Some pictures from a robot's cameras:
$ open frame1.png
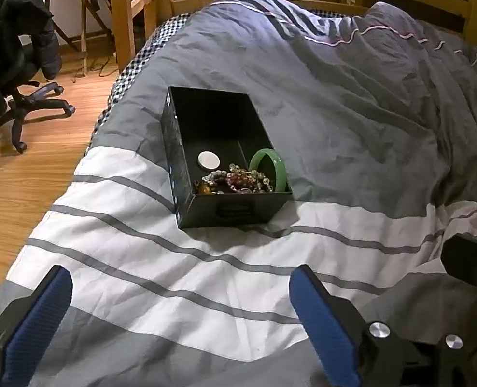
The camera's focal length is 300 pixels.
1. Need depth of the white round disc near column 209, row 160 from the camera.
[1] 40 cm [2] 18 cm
1
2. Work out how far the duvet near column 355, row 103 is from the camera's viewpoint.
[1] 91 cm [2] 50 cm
2
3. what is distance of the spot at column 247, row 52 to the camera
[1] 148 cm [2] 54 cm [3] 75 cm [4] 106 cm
2
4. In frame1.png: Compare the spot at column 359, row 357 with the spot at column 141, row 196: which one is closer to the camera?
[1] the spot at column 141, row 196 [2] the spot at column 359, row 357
2
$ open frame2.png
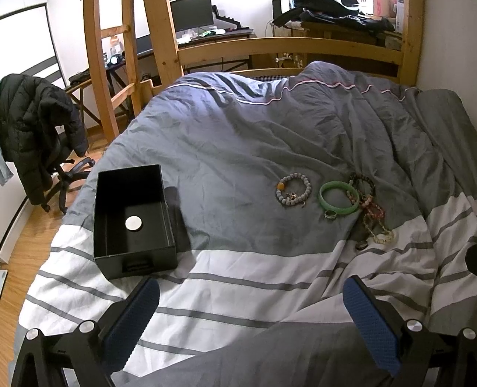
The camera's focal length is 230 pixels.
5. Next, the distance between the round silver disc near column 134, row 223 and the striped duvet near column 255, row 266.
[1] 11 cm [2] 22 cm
2
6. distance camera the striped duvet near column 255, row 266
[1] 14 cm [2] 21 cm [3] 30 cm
3
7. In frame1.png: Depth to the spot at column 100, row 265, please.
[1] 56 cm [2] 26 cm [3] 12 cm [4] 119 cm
2
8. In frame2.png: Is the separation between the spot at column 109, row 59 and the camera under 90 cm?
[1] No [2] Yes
1
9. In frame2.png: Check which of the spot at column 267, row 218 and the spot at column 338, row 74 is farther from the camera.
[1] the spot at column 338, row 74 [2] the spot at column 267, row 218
1
